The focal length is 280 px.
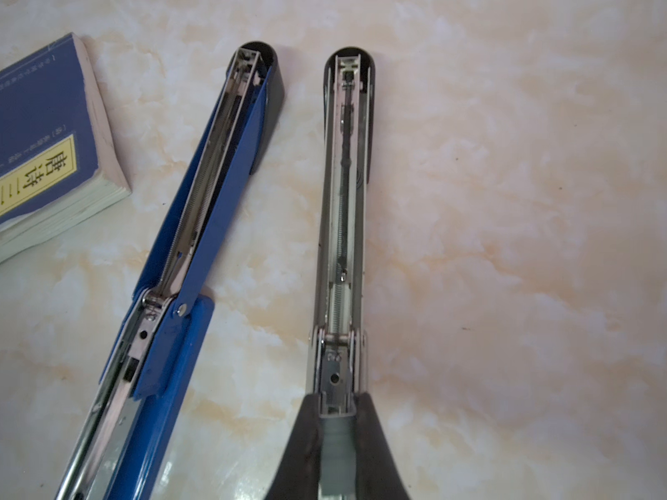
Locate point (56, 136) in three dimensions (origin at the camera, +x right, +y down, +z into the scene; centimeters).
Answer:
(-17.5, -6.7, 17.8)

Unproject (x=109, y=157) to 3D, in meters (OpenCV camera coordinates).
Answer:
(-0.138, -0.053, 0.173)

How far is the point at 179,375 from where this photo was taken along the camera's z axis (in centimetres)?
14.8

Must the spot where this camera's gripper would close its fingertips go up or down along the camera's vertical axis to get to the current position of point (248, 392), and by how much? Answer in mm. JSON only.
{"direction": "down", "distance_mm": 21}

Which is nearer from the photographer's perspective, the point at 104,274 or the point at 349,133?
the point at 349,133

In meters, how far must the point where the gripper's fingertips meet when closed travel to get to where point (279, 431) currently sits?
0.068

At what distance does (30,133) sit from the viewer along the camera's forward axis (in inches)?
7.18

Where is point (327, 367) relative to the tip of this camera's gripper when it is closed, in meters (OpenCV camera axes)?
(-0.002, -0.002, 0.029)

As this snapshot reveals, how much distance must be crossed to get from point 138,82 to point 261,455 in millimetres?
238

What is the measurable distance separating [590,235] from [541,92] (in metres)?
0.082

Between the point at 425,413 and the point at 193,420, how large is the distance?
12.1 cm

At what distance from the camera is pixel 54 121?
0.596 feet

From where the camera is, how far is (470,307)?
14.5 centimetres

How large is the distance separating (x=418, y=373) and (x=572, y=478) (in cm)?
7.8

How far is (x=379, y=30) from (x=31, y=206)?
0.765 ft

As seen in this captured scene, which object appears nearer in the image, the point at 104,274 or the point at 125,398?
the point at 125,398

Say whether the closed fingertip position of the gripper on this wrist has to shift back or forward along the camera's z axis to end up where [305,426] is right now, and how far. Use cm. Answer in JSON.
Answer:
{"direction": "back", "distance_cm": 1.7}

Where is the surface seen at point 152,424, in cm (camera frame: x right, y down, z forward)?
(-9.2, 8.4, 14.4)

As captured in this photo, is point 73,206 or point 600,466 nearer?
point 600,466

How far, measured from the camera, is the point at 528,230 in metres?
0.149

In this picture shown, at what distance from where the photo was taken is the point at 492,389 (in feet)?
0.449

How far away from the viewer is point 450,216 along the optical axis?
15.5 centimetres

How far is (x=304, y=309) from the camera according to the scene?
15.5 cm

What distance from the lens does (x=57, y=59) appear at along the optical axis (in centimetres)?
19.6

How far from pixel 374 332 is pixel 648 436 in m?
0.130
